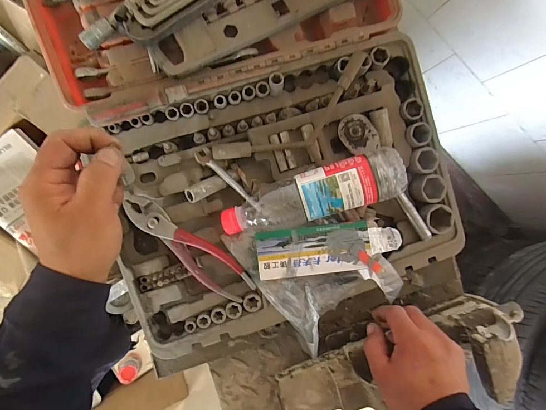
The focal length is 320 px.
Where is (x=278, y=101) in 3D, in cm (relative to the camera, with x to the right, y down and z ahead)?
(0.8, -14.1, 43.7)

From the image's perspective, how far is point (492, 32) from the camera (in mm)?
670

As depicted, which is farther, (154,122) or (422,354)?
(154,122)

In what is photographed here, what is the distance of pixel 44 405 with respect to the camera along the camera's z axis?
0.248m

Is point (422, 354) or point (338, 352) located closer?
point (422, 354)

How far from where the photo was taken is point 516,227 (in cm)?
115.1

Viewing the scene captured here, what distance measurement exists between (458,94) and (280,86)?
68.3 centimetres

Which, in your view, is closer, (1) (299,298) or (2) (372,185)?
(2) (372,185)

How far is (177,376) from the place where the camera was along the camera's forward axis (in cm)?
83.1

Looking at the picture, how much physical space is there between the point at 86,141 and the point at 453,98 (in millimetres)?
942

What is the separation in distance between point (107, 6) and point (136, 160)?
0.192m

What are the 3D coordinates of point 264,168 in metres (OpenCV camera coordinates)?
(-0.012, -0.051, 0.448)

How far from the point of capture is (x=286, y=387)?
0.431m

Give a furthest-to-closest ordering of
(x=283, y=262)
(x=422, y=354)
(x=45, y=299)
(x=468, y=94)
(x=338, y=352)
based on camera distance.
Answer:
(x=468, y=94), (x=338, y=352), (x=283, y=262), (x=422, y=354), (x=45, y=299)

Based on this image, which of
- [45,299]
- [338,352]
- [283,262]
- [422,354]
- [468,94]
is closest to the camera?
[45,299]

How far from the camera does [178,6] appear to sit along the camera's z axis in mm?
380

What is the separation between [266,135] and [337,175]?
0.390 feet

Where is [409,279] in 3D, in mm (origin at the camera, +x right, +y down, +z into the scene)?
(212, 116, 499)

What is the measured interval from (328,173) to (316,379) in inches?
10.89

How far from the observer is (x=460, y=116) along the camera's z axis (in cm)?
92.6

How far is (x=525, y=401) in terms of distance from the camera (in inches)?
26.24

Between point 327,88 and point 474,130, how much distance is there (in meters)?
0.698

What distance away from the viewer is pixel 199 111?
41.8 cm
